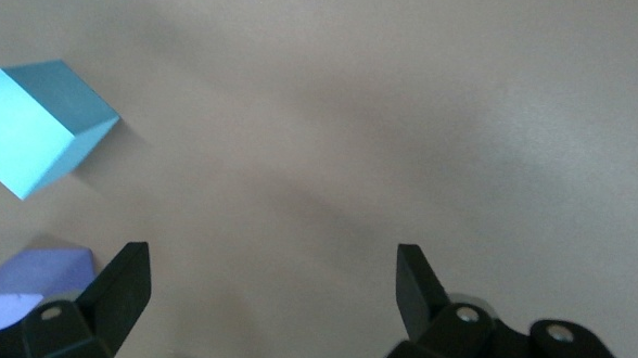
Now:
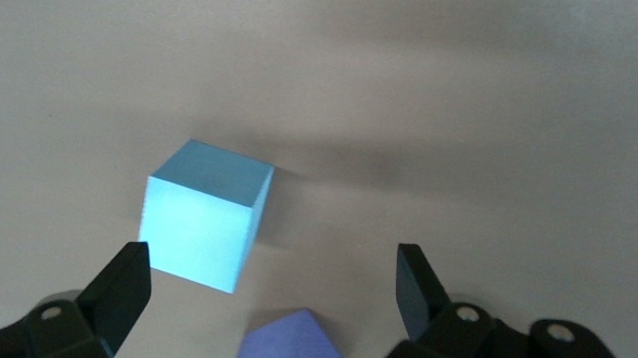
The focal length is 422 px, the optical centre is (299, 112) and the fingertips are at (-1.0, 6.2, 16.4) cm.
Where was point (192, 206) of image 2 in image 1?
[24, 110]
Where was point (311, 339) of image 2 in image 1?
[78, 275]
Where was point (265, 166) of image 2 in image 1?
[111, 112]
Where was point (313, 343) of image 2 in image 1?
[76, 279]
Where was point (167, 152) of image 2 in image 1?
[32, 58]
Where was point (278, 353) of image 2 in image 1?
[40, 273]
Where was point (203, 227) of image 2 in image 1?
[24, 132]
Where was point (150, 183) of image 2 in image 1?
out of view
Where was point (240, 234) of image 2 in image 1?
[53, 153]
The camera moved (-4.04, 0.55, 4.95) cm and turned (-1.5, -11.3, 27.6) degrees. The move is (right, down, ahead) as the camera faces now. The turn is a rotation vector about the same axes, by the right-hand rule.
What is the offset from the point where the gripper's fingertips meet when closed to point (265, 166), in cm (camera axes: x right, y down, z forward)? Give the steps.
Match in image 1: (111, 112)
Lens distortion: small
Corrected for the turn = (111, 112) rotated by (1.5, 11.3, -27.6) degrees = (218, 164)
Shift in x = 218 - 265 = -47 px
Pixels from centre = 218 - 299 = -81 px
Depth = (focal length * move right - pixels from centre * move ahead) / shift = (422 * (-4.04) - (-81) * 4.95) / (-47) = (-1704.88 - (-400.95)) / (-47) = -1303.93 / (-47) = 27.7 cm
Right of the camera = (x - centre x) * depth / focal length = (265 - 299) * 27.7 / 422 = -2.2 cm
Down from the camera = (y - centre y) * depth / focal length = (166 - 112) * 27.7 / 422 = 3.5 cm
Offset = (right, down, depth) - fingertips = (-2.2, 3.5, 27.7) - (-1.0, 6.2, 16.4) = (-1.2, -2.7, 11.3) cm
If I closed now, would that point be between the fingertips? no
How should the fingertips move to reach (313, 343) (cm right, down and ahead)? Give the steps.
Match in image 1: (76, 279)
Lens distortion: small
Corrected for the turn = (76, 279) rotated by (1.5, 11.3, -27.6) degrees = (262, 317)
Shift in x = 262 - 313 = -51 px
Pixels from centre = 262 - 299 = -37 px
Depth = (focal length * move right - pixels from centre * move ahead) / shift = (422 * (-4.04) - (-37) * 4.95) / (-51) = (-1704.88 - (-183.15)) / (-51) = -1521.73 / (-51) = 29.8 cm
Right of the camera ≈ 1.0 cm
Down from the camera ≈ 16.5 cm
Offset = (right, down, depth) - fingertips = (1.0, 16.5, 29.8) - (-1.0, 6.2, 16.4) = (2.0, 10.3, 13.4) cm
If I closed now, would that point be between the fingertips? no
